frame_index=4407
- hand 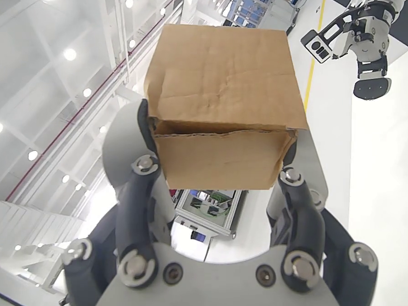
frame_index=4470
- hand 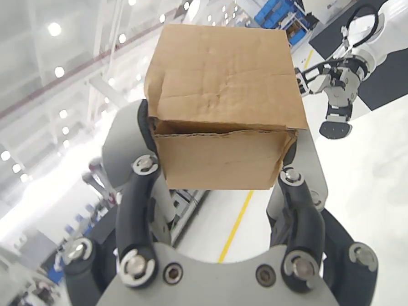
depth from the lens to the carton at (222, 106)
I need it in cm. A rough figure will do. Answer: 10 centimetres or so.
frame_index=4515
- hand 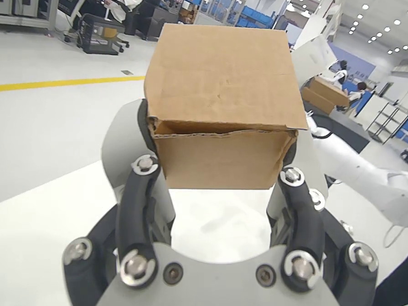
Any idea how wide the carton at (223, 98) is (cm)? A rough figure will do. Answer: I'd estimate 7 centimetres.
